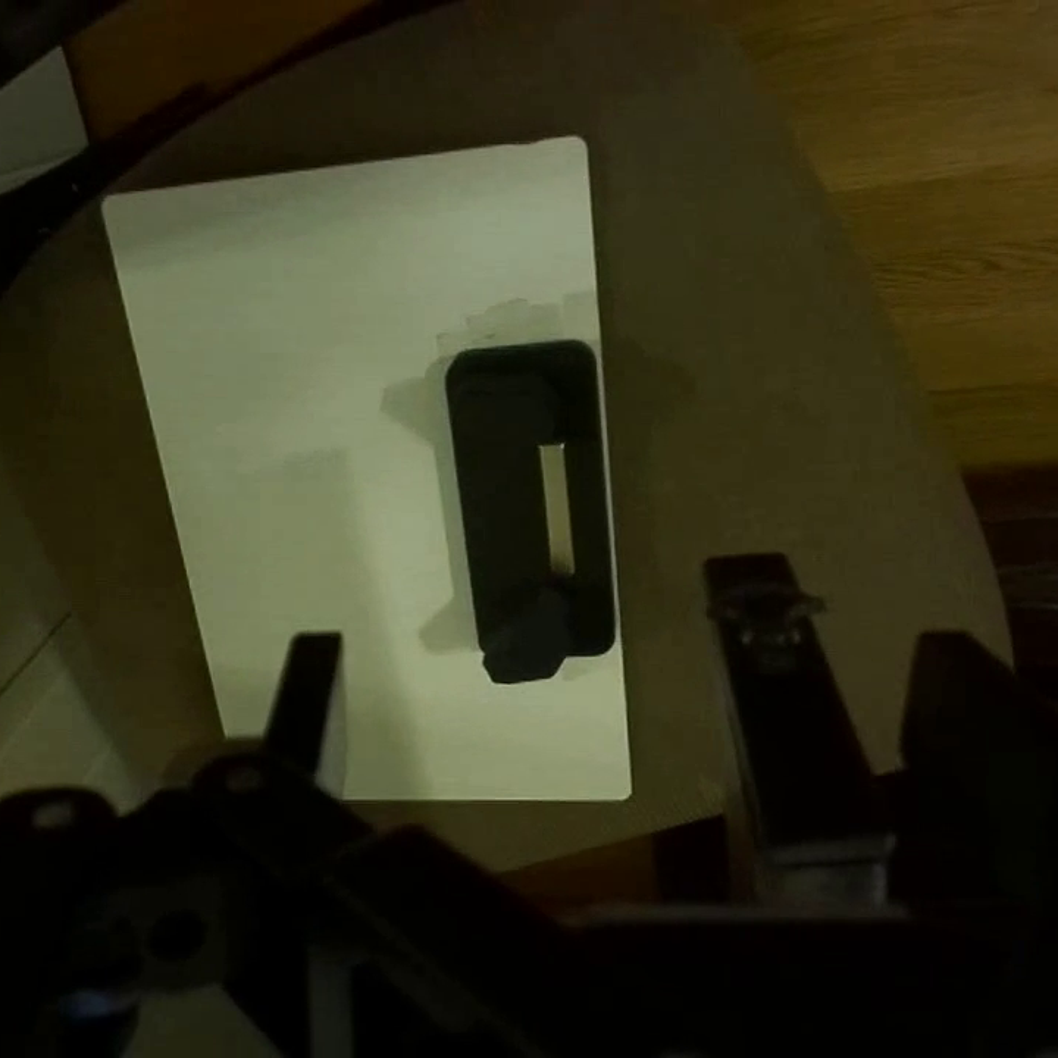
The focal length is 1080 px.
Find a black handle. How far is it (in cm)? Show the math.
Location: (498, 470)
Edges: (518, 346), (551, 676)
Size in the image = √((551 − 518)² + (676 − 346)²) = 332 px
Actual size ≈ 13.4 cm
Depth = focal length × actual size / size in the image = 1080 × 13.4 / 332 = 43.6 cm
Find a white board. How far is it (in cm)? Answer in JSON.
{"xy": [278, 369], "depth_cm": 45.0}
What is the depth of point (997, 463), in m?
0.906
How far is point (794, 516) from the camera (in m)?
0.446
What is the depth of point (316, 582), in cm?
48.8
